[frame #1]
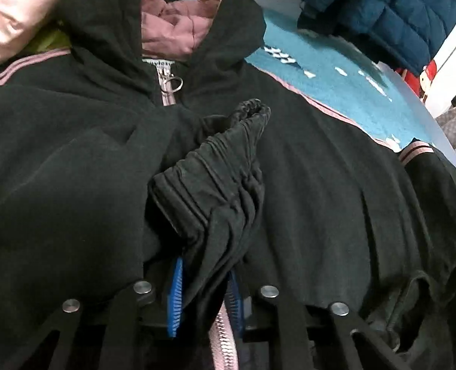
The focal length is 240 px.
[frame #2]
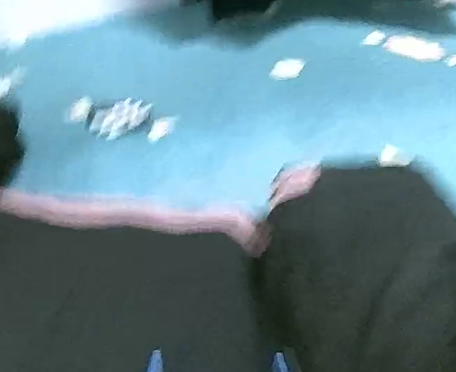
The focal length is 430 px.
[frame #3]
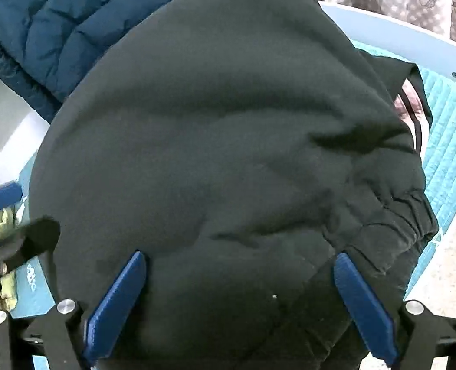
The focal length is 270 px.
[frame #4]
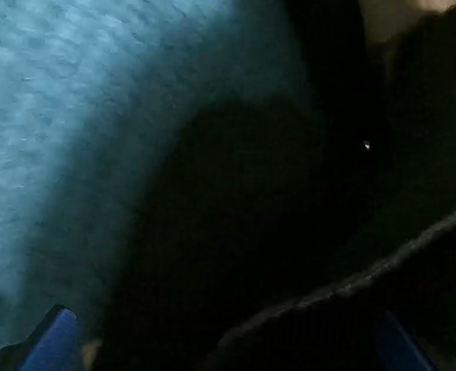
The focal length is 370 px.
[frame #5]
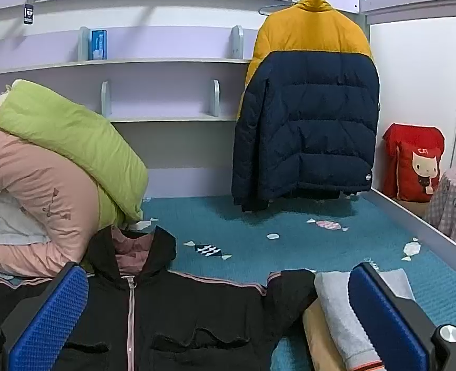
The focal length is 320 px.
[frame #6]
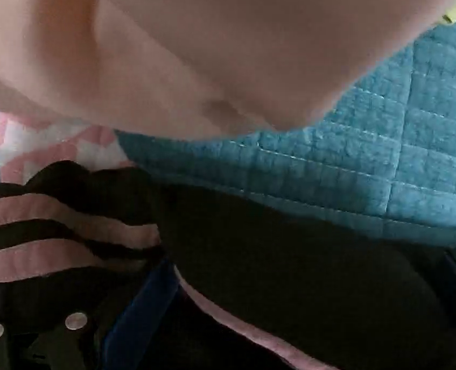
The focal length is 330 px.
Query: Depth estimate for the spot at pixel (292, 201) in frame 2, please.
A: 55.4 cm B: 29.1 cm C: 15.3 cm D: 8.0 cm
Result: B
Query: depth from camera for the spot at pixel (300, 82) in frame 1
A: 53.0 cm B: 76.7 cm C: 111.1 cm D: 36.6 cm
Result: D
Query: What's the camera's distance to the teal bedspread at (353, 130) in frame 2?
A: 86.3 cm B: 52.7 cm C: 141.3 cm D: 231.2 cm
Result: B
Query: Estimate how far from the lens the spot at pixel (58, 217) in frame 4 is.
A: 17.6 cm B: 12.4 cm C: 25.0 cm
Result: A
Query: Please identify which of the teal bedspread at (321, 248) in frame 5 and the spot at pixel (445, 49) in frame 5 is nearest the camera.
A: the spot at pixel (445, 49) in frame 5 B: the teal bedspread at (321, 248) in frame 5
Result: B
